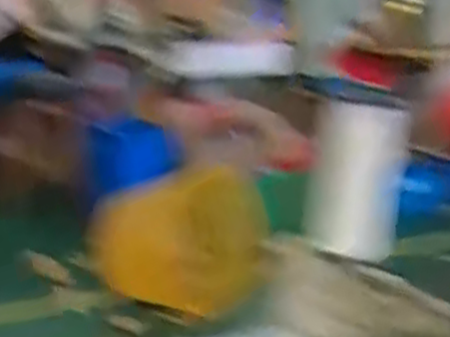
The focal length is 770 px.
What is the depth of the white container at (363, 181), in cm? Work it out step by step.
Edge pixels: (366, 104), (343, 254)
Real size: about 13.5 cm
Apparent size = sqrt((366 - 343)^2 + (254 - 104)^2) = 152 px
Depth = focal length * real size / apparent size = 770 * 13.5 / 152 = 68.4 cm
